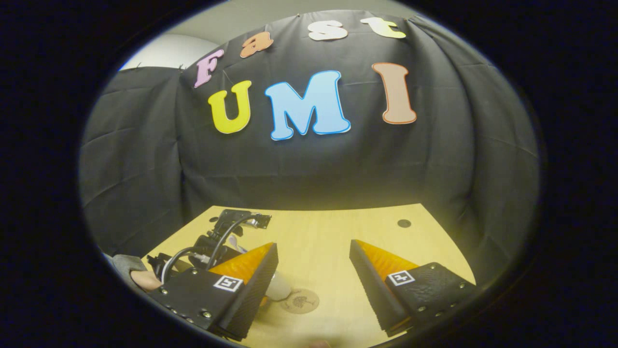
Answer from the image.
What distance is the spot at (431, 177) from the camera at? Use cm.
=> 52.6 cm
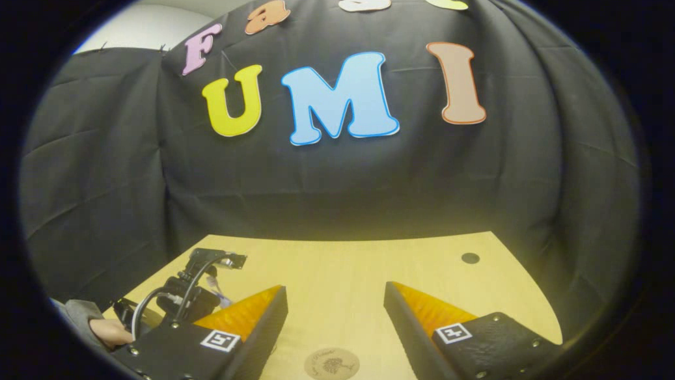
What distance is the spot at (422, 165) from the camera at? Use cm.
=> 57.7 cm
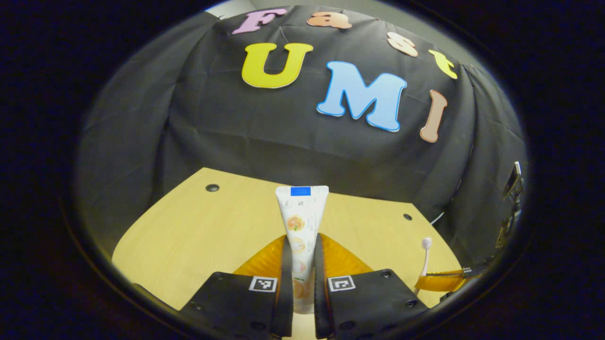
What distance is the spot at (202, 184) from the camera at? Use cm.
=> 55.6 cm
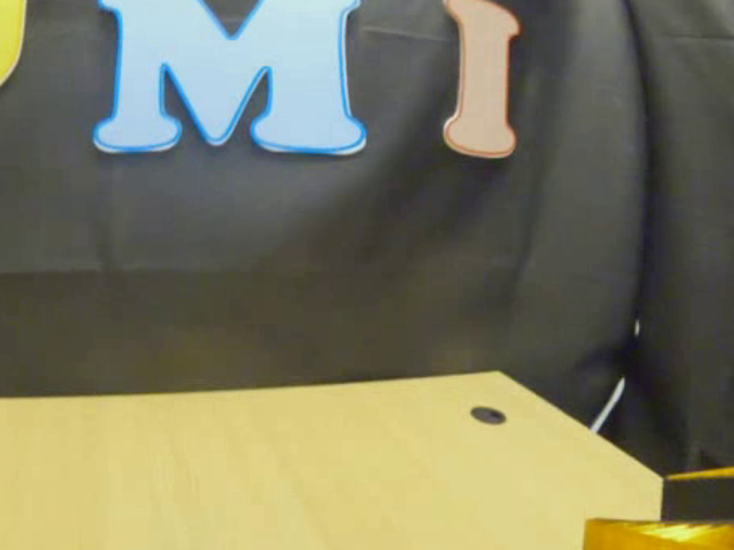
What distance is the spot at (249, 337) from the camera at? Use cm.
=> 51.7 cm
